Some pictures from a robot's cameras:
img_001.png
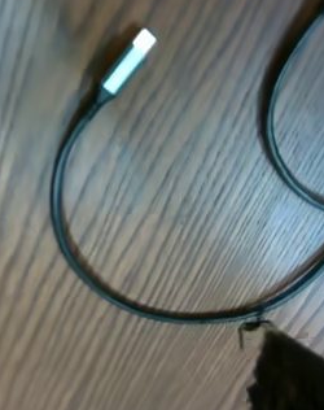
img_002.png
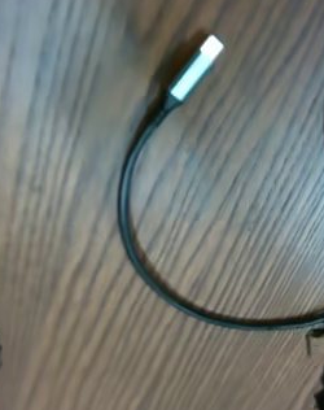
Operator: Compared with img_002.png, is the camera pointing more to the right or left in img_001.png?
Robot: right
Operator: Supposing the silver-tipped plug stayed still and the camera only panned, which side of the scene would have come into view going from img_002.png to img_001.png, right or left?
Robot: right
